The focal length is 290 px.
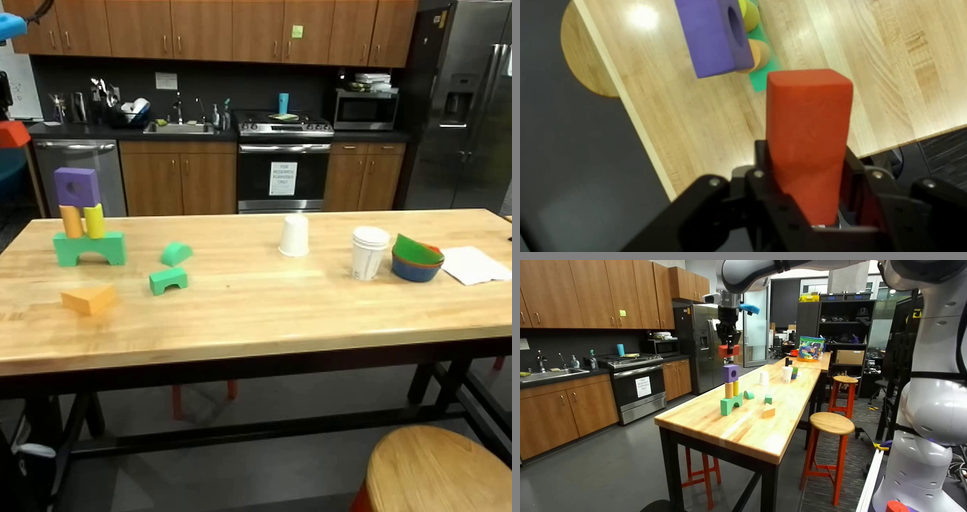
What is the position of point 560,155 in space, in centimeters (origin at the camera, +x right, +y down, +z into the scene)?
(-121.1, 19.8, 195.5)

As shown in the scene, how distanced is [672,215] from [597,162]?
2016 millimetres

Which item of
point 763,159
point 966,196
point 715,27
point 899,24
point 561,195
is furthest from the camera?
point 561,195

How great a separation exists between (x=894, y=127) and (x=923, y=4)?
0.174 meters

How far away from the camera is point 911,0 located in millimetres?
396

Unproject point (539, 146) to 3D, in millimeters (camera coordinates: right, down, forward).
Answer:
(-1374, 140, 1987)

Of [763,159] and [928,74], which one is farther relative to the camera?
[928,74]

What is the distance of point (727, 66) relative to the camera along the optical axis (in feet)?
0.802

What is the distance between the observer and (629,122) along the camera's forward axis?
174.5cm

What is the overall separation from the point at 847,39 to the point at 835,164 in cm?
34.0

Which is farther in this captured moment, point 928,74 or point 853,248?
point 928,74

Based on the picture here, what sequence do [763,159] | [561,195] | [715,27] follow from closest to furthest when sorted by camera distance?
[763,159] < [715,27] < [561,195]

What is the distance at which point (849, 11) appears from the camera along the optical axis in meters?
0.418

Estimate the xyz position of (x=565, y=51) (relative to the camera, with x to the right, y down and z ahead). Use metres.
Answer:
(-0.562, -0.234, 0.935)

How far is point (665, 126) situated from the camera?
53.5 cm

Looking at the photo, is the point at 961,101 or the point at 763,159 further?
the point at 961,101

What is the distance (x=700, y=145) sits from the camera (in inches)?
20.73

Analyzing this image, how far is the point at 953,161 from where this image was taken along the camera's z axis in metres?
1.342

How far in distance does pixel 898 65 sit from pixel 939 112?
0.091 m

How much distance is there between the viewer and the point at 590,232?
204.8 centimetres

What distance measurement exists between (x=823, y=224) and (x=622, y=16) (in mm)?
497

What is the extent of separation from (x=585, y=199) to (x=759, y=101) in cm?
193.8

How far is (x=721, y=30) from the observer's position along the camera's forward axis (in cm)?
23.9
